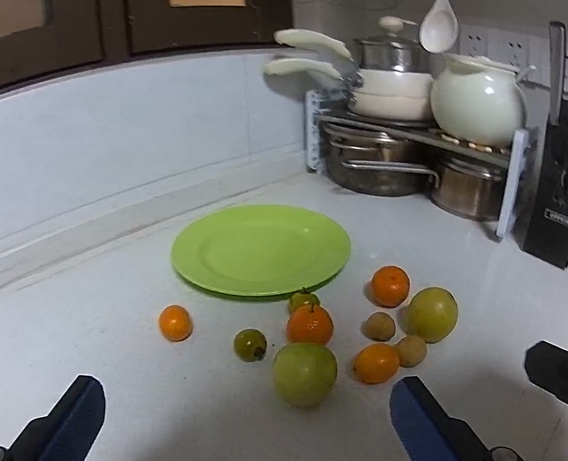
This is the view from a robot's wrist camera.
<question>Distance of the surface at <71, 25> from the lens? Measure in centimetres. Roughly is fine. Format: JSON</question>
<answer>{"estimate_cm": 43}</answer>
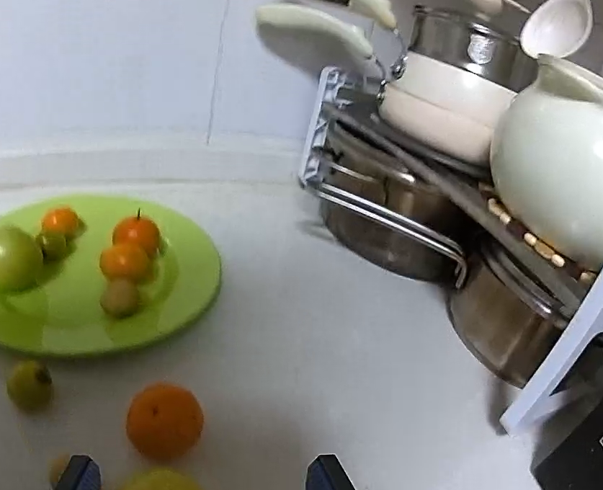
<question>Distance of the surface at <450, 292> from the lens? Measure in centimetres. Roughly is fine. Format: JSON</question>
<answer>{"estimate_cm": 46}</answer>
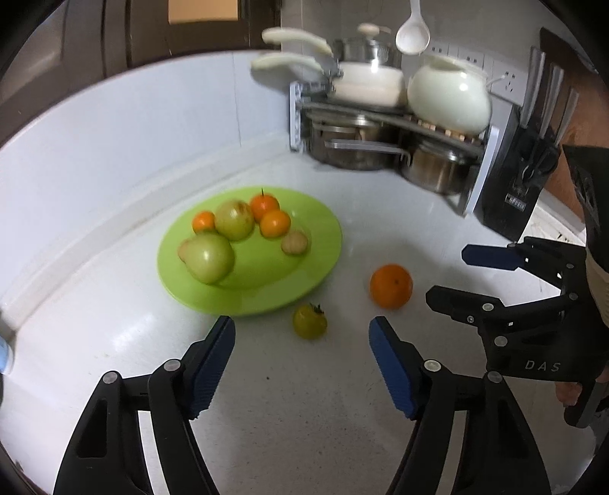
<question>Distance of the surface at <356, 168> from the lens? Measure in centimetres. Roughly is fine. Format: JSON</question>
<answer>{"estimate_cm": 43}</answer>
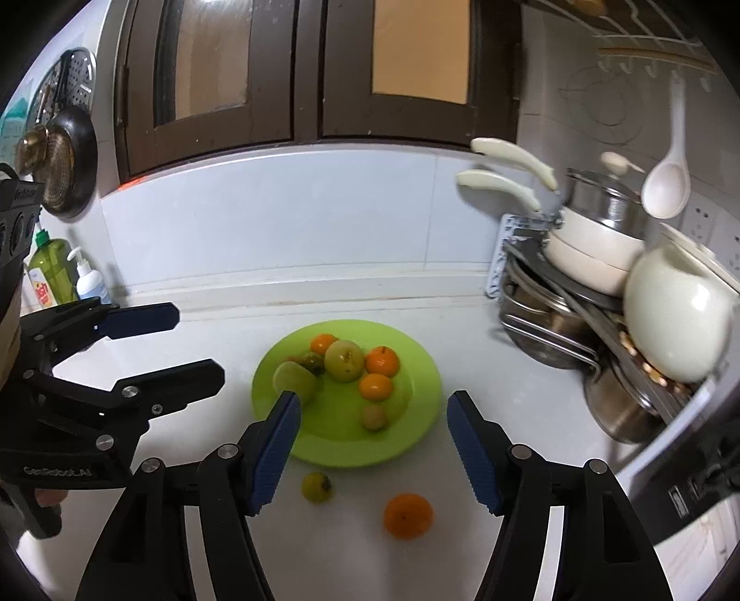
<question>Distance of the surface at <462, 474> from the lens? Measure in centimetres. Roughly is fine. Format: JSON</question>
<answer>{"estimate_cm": 25}</answer>
